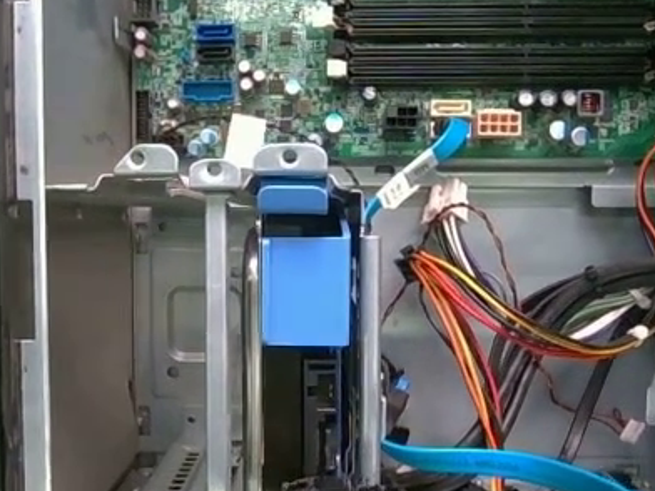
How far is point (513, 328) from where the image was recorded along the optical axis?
0.240m

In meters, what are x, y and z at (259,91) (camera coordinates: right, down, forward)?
(-0.030, -0.069, 0.296)

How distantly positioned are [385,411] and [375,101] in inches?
5.39

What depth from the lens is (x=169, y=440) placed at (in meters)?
0.312

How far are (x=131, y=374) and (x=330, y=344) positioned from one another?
0.566 feet

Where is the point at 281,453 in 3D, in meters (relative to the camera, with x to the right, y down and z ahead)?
(-0.012, 0.052, 0.164)

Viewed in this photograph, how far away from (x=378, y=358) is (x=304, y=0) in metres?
0.187

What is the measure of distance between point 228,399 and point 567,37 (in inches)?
8.79

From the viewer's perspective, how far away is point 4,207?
14.2 centimetres

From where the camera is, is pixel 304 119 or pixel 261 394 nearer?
pixel 261 394

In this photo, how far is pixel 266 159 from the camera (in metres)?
0.156

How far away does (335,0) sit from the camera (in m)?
0.293

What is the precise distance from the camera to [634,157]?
11.79 inches

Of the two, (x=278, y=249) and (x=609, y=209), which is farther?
(x=609, y=209)

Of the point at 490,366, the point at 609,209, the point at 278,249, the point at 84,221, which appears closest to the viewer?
the point at 278,249

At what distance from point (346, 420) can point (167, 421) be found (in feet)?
0.556

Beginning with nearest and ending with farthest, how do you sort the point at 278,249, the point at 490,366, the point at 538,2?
the point at 278,249 < the point at 490,366 < the point at 538,2

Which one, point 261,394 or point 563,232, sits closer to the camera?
point 261,394

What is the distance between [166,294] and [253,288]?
0.531 feet

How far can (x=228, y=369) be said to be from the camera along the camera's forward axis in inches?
6.40

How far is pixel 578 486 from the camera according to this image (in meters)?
0.183

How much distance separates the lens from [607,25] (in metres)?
0.292

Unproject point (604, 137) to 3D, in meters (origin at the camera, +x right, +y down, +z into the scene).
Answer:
(0.122, -0.048, 0.300)
